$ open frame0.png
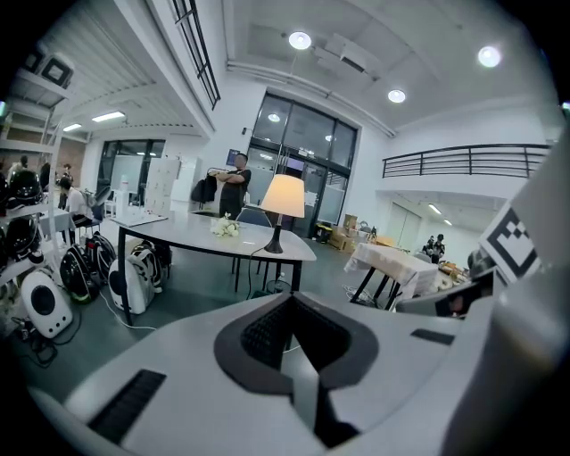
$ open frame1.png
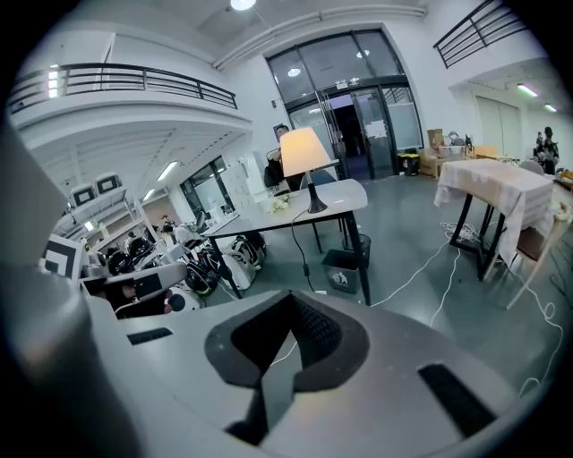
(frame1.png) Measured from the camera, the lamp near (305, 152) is 0.47 meters away.
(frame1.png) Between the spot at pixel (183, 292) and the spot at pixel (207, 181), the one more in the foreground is the spot at pixel (183, 292).
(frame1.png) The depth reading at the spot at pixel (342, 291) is 0.95 meters.
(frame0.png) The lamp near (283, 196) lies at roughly 0.56 meters from the camera.
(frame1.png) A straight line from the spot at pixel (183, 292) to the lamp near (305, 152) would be 1.65 meters long.
